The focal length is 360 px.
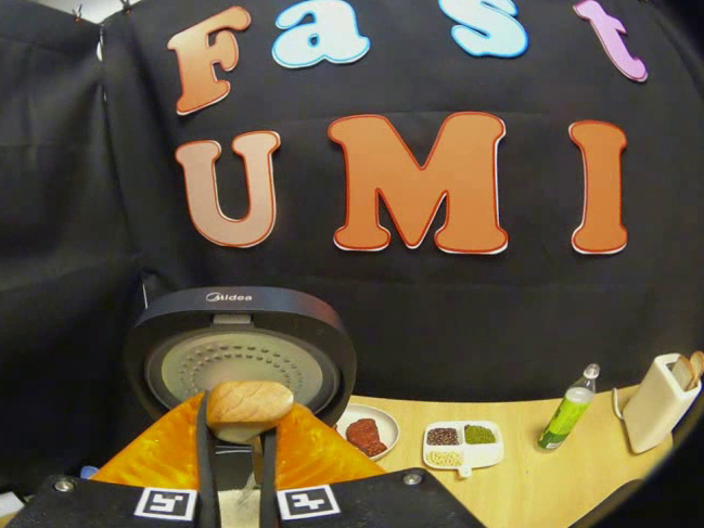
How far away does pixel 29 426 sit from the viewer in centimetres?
58.8

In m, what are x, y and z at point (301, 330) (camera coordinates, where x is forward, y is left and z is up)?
(0.272, 0.038, -0.060)

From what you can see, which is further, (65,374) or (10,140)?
(65,374)

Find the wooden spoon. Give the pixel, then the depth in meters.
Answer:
(246, 408), 0.110 meters

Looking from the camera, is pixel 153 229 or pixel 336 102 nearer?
pixel 336 102

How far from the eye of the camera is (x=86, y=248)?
2.820 ft

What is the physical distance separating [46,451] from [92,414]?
9.96 inches

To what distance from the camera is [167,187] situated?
2.925 feet

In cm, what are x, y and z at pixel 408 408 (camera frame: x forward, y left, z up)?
(72.5, -15.1, -36.1)

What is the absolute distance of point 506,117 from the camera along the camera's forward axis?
62.9 cm

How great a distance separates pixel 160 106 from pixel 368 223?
28.01 inches

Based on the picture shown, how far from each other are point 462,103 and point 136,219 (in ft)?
3.318

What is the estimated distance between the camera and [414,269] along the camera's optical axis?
2.459 feet

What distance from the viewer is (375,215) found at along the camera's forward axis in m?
0.735

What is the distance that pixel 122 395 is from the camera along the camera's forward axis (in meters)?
1.008

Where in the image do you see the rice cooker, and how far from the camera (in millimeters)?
(240, 352), 294 millimeters

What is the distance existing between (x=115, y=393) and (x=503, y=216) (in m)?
1.345

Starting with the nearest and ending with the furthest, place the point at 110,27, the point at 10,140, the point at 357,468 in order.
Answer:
the point at 357,468, the point at 10,140, the point at 110,27

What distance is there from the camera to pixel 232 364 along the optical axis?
0.302 metres
